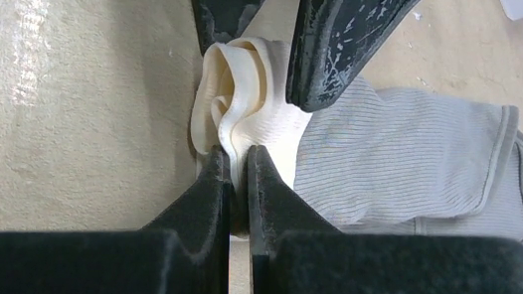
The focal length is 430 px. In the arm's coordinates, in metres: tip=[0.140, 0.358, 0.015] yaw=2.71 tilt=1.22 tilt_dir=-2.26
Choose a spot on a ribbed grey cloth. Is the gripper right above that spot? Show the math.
Ribbed grey cloth: pixel (422, 165)
Spot straight below the gripper: (217, 159)
Error right in the image ≈ 0.103 m
Error up in the image ≈ 0.003 m
Image right, in the arm's axes = (cos(yaw), sin(yaw)) = (cos(2.71), sin(2.71)) = (-0.908, 0.418)
Image up, in the arm's axes = (-sin(yaw), cos(yaw)) = (-0.418, -0.908)
Move = error right × image right + error up × image up = 0.103 × (-0.908, 0.418) + 0.003 × (-0.418, -0.908) = (-0.095, 0.040) m
Goal = tip + move = (0.140, 0.358) + (-0.095, 0.040) = (0.045, 0.398) m
Length of the move = √((-0.095)² + 0.040²) = 0.103 m
Lined up (within 0.02 m)? 0.103 ≥ 0.02, so no
